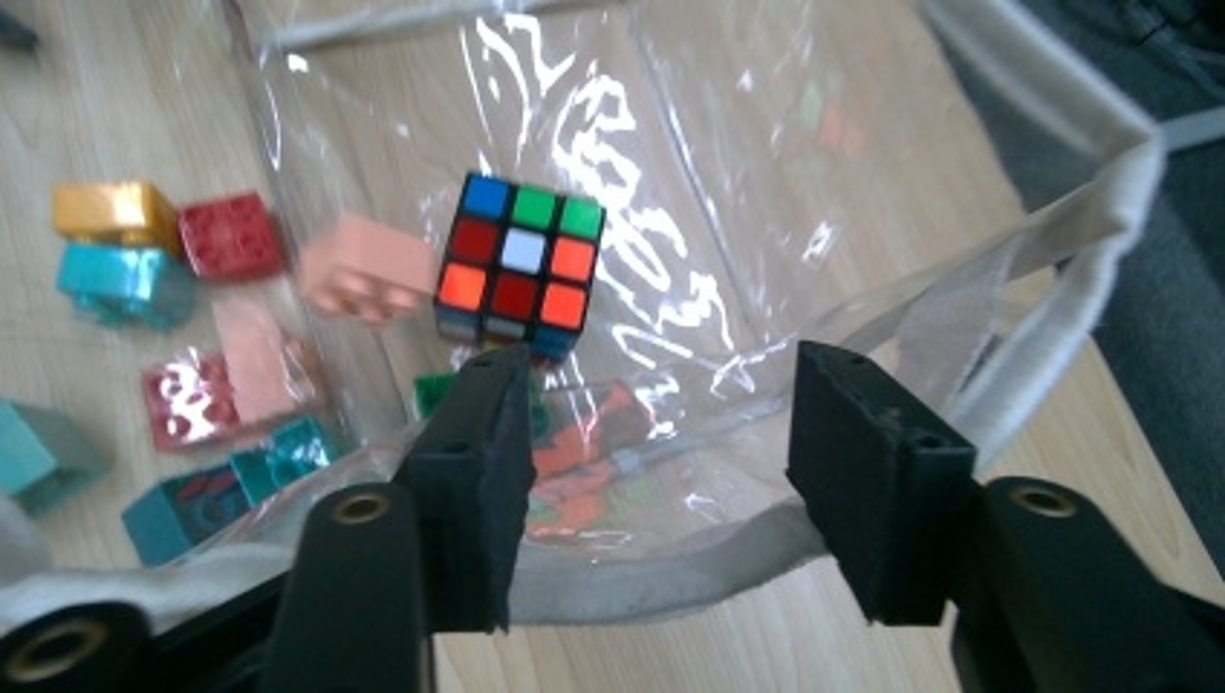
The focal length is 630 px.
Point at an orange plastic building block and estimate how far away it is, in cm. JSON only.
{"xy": [105, 212], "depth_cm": 23.0}
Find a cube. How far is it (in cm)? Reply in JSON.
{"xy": [512, 295], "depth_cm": 23.1}
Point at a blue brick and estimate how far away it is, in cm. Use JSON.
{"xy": [125, 284], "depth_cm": 22.6}
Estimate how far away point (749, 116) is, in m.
0.344
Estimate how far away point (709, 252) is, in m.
0.318
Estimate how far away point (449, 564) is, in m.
0.072
